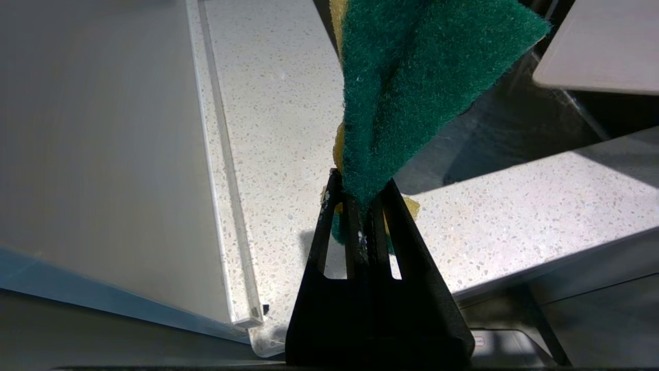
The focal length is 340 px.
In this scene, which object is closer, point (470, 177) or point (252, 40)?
point (470, 177)

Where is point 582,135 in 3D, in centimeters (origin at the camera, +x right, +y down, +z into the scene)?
(28.2, -6.1, 37.2)

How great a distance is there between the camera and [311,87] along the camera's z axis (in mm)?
413

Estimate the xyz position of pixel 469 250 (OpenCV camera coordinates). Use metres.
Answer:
(0.128, 0.056, 0.308)

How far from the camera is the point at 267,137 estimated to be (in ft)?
1.238

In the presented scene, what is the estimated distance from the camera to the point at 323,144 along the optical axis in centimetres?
37.0

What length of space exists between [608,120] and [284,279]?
0.401 meters

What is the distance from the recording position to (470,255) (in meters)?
0.306

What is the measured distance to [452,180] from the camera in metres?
0.350

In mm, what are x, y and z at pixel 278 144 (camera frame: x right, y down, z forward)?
(-58, -51, 372)

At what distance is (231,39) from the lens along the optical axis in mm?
461

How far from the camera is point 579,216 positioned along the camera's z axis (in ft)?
1.041

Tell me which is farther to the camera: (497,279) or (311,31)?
(311,31)

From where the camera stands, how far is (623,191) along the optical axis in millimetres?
325

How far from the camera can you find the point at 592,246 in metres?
0.305

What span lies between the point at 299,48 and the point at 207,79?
0.419ft

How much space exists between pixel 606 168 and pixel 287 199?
1.072ft

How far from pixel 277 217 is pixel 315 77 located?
0.196 m

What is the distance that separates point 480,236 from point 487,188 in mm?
53

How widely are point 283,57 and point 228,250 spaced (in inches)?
10.48

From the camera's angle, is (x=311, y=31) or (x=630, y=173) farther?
(x=311, y=31)
